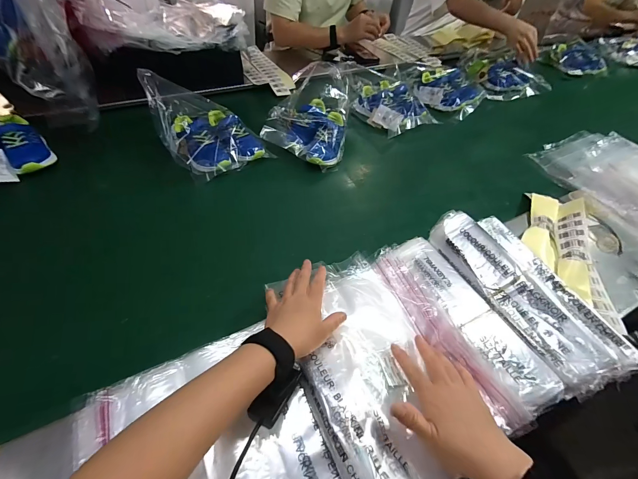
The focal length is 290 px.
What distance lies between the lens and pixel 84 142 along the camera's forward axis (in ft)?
2.37

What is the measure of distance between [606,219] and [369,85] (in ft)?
2.26

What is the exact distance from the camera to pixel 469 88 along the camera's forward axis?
0.97 m

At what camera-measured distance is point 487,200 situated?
2.254ft

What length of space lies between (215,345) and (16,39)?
2.455 feet

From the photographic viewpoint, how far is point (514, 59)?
1.06 metres

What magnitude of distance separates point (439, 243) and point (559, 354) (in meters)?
0.22

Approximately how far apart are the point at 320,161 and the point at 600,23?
6.825 feet

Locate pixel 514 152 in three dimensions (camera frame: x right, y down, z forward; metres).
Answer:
(0.564, -0.250, 0.844)

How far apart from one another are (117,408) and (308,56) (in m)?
1.28

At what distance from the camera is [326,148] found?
2.318 ft

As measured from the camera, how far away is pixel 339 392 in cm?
34.9

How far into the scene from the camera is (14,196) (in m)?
0.64

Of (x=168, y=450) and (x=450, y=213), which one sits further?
(x=450, y=213)

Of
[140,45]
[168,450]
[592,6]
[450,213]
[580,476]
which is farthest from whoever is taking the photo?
[592,6]

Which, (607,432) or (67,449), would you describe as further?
(607,432)

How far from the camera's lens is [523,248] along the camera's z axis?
1.620ft

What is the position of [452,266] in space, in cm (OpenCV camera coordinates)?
(22.1, 4.4, 48.5)

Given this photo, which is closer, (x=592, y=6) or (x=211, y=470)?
(x=211, y=470)

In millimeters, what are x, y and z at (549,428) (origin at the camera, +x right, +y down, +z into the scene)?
(763, 627, 972)

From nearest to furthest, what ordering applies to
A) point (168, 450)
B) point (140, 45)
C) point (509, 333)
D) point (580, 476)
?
point (168, 450)
point (509, 333)
point (140, 45)
point (580, 476)

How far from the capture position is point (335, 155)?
733mm

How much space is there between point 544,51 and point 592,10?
71.5cm
